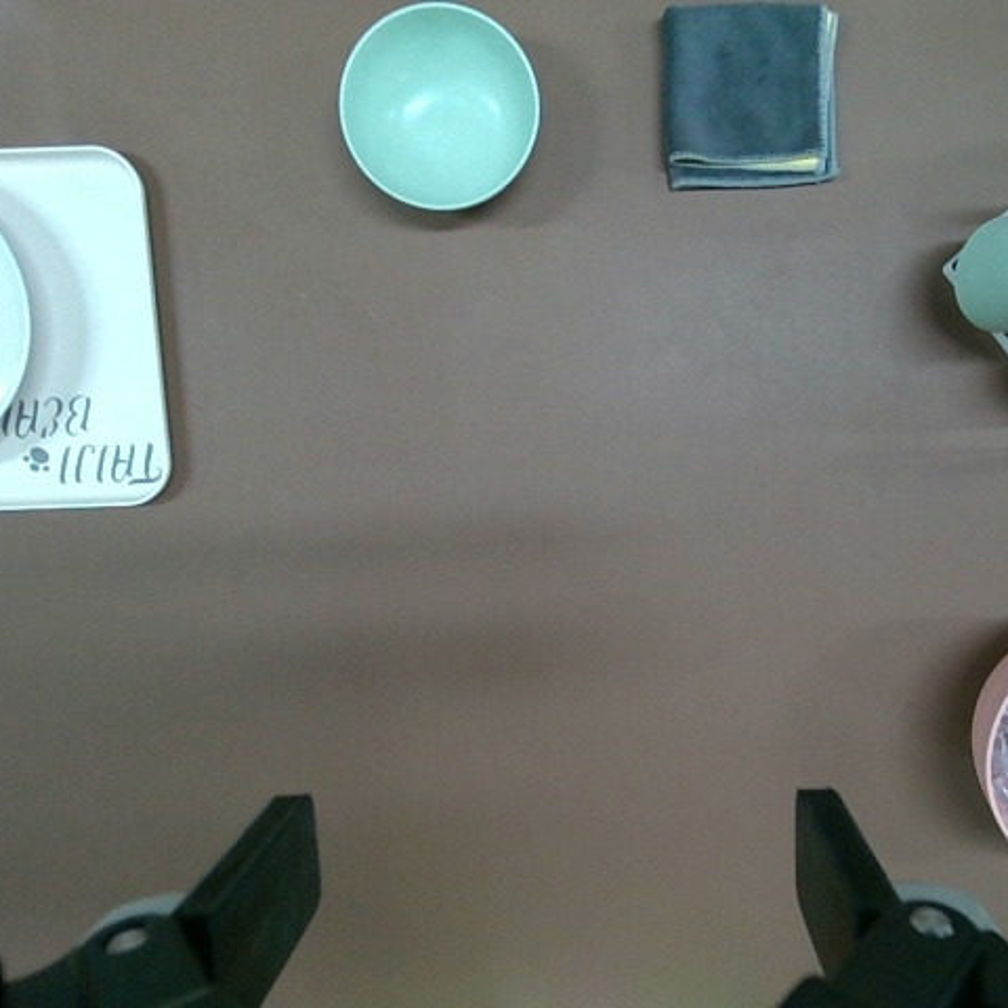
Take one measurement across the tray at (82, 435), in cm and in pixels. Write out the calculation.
True size ≈ 26.8 cm
Opposite edges: (43, 147), (54, 506)
Size in pixels = √((54 − 43)² + (506 − 147)²) = 359 px
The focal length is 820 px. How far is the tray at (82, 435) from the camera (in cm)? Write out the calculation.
Depth = focal length × true size / size in pixels = 820 × 26.8 / 359 = 61.2 cm
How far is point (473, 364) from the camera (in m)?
0.615
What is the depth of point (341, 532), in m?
0.631
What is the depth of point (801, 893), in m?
0.144
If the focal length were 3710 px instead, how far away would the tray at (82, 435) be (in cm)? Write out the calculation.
Depth = focal length × true size / size in pixels = 3710 × 26.8 / 359 = 277.0 cm
